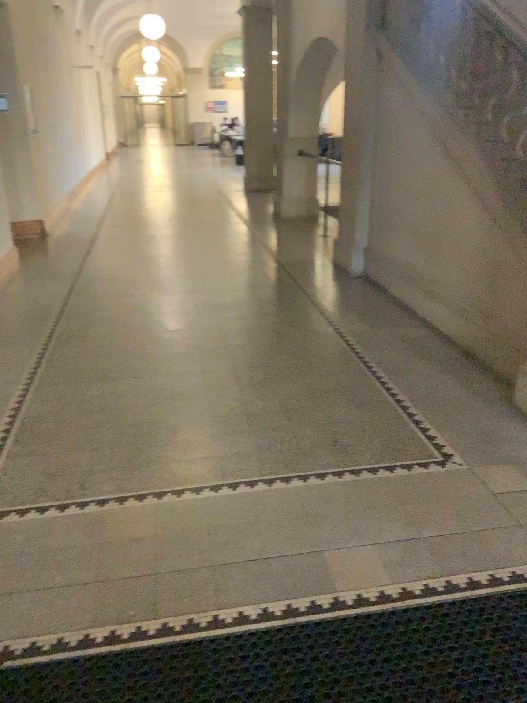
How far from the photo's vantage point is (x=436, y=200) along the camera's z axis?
4.15m

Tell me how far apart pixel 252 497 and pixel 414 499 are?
0.68 metres

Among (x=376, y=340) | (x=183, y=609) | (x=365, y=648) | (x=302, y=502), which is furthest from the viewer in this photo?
(x=376, y=340)

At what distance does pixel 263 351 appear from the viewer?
13.0 feet

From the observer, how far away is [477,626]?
1844 mm

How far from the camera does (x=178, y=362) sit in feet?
12.4

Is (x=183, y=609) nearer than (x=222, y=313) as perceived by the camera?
Yes

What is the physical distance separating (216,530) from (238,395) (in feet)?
3.80

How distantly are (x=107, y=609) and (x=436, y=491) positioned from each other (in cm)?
140

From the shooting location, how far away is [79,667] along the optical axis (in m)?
1.73

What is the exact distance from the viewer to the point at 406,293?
476 cm

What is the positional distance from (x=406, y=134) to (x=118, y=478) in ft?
11.4

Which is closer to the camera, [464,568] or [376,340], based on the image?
[464,568]

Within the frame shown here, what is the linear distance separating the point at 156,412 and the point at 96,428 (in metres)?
0.33

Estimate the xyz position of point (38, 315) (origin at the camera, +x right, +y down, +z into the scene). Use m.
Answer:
(-1.80, -0.22, 4.70)

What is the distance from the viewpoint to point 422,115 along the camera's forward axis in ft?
14.0

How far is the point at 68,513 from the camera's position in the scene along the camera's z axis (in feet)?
7.78

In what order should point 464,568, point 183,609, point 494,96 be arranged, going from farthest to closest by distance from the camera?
point 494,96, point 464,568, point 183,609

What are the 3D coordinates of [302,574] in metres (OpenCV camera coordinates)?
(0.14, 0.81, 2.06)

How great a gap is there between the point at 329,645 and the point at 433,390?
189 cm

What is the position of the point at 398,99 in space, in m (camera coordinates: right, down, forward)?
(1.10, -1.99, 4.74)

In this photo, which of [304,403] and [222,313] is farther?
[222,313]

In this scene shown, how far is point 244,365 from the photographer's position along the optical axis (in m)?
3.74
